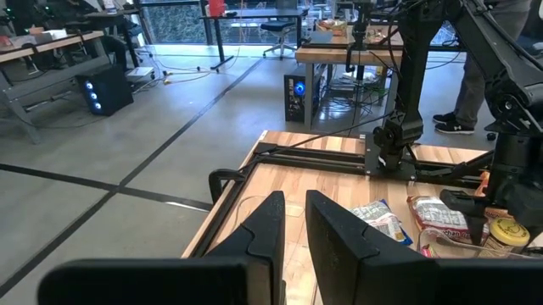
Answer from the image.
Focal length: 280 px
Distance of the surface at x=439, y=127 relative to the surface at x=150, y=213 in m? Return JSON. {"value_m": 2.52}
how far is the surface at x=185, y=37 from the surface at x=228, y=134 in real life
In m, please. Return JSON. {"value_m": 3.44}
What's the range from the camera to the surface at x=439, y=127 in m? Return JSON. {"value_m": 2.50}
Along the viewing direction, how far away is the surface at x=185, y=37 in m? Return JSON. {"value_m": 5.21}
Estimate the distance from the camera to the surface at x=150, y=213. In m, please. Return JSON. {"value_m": 1.87}
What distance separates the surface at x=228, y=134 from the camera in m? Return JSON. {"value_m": 2.73}
